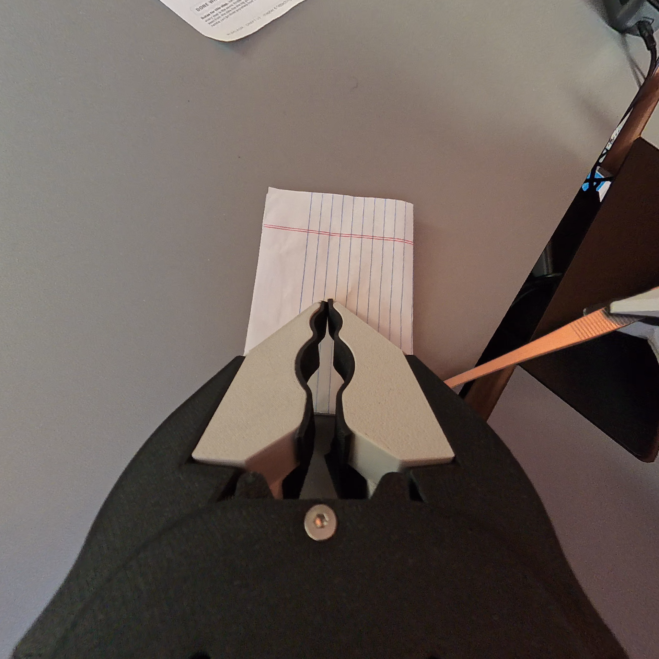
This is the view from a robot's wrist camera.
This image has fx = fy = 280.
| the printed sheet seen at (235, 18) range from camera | 20.3 cm |
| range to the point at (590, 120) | 23.5 cm |
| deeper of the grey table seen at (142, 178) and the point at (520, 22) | The point at (520, 22) |
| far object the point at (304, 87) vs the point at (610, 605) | The point at (304, 87) |
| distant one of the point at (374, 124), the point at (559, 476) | The point at (374, 124) |
